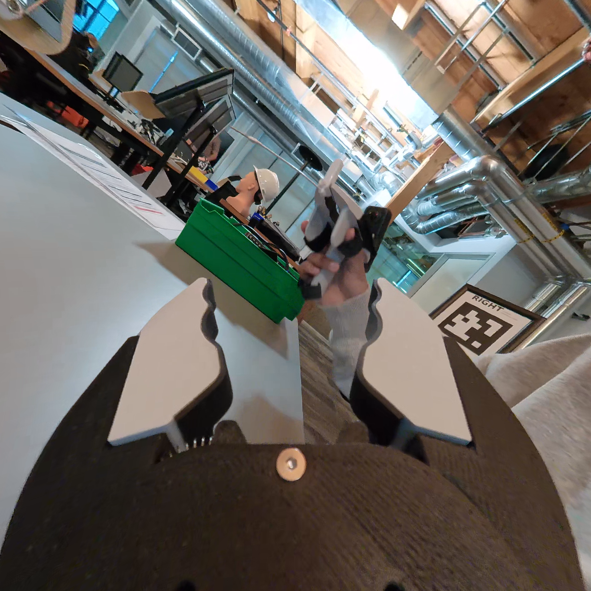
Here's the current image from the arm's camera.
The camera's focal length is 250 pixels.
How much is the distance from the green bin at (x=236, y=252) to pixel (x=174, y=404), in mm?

446mm.

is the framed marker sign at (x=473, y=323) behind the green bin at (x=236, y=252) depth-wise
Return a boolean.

True

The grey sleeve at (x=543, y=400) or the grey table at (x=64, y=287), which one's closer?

The grey table.

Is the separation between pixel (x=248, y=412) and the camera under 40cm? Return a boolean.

True

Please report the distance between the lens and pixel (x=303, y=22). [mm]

3235mm.

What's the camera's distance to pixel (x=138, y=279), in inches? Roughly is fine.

11in.

